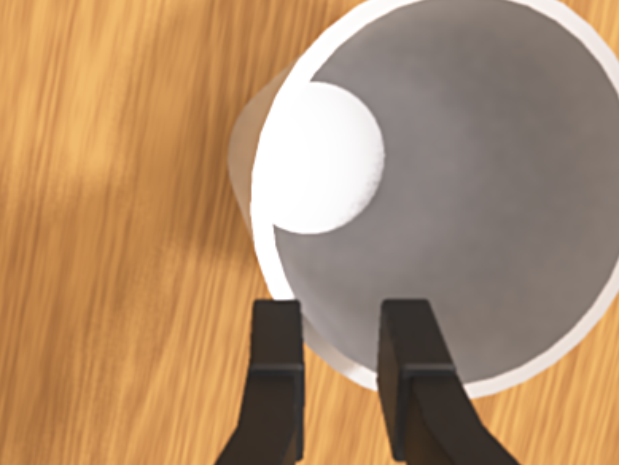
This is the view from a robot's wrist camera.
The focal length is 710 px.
1. distance from camera to the cup at (x=447, y=177)? Use centimetres.
The camera sees the cup at (x=447, y=177) at a depth of 19.6 centimeters.
2. whats closer to the camera the spot at (x=514, y=413) or the spot at (x=516, y=99)
When the spot at (x=514, y=413) and the spot at (x=516, y=99) are compared by distance to the camera, the closer is the spot at (x=516, y=99).
3. Estimate, in the real 3D scene, the distance from the cup at (x=447, y=177) to the spot at (x=142, y=67). Use centimetres.
Straight-line distance, the cup at (x=447, y=177) to the spot at (x=142, y=67): 9.6 centimeters.
4. Figure out whether the spot at (x=142, y=67) or the spot at (x=559, y=24) is nearer the camera.
Of the spot at (x=559, y=24) and the spot at (x=142, y=67), nearest the camera position is the spot at (x=559, y=24).
5. Between the spot at (x=320, y=448) and the spot at (x=541, y=214), what's closest to the camera?
Comparing the spot at (x=320, y=448) with the spot at (x=541, y=214), the nearer to the camera is the spot at (x=541, y=214).
6. Along the viewing direction, how far away is the spot at (x=129, y=354)? Use centimetres.
Looking through the camera, the spot at (x=129, y=354) is about 22.4 centimeters away.
7. Give the 3D distance separating the spot at (x=320, y=448) and the spot at (x=559, y=24). Use centimetres.
Measured point to point, the spot at (x=320, y=448) and the spot at (x=559, y=24) are 16.8 centimeters apart.
